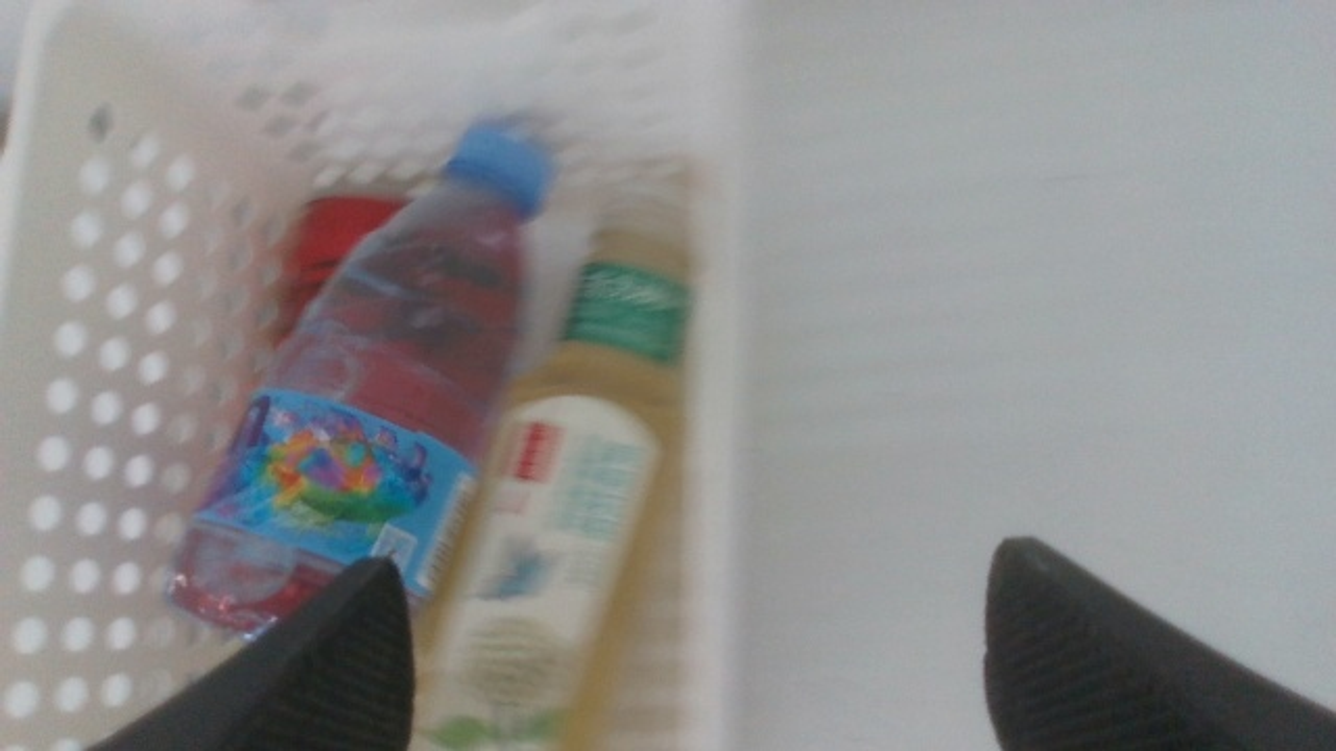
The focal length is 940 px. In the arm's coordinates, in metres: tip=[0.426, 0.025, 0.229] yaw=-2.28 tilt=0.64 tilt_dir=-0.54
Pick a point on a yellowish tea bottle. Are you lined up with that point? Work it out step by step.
Yellowish tea bottle: pixel (568, 524)
Where the gripper would land, going straight down: (775, 606)
Offset right in the image ≈ -0.051 m
Offset up in the image ≈ 0.024 m
Image right, in the arm's axes = (cos(yaw), sin(yaw)) = (cos(-2.28), sin(-2.28)) = (-0.651, -0.759)
Image up, in the arm's axes = (-sin(yaw), cos(yaw)) = (0.759, -0.651)
Move = offset right × image right + offset up × image up = -0.051 × (-0.651, -0.759) + 0.024 × (0.759, -0.651) = (0.051, 0.023) m
New position = tip + move = (0.426, 0.025) + (0.051, 0.023) = (0.477, 0.048) m
Length of the move = √(0.051² + 0.023²) = 0.056 m
Lined up (within 0.02 m)? 0.056 ≥ 0.02, so no
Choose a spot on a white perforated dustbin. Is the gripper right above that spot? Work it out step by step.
White perforated dustbin: pixel (63, 313)
Where the gripper would land, going straight down: (775, 606)
Offset right in the image ≈ -0.166 m
Offset up in the image ≈ 0.079 m
Image right, in the arm's axes = (cos(yaw), sin(yaw)) = (cos(-2.28), sin(-2.28)) = (-0.651, -0.759)
Image up, in the arm's axes = (-sin(yaw), cos(yaw)) = (0.759, -0.651)
Move = offset right × image right + offset up × image up = -0.166 × (-0.651, -0.759) + 0.079 × (0.759, -0.651) = (0.168, 0.075) m
New position = tip + move = (0.426, 0.025) + (0.168, 0.075) = (0.594, 0.100) m
Length of the move = √(0.168² + 0.075²) = 0.184 m
Lined up (within 0.02 m)? 0.184 ≥ 0.02, so no
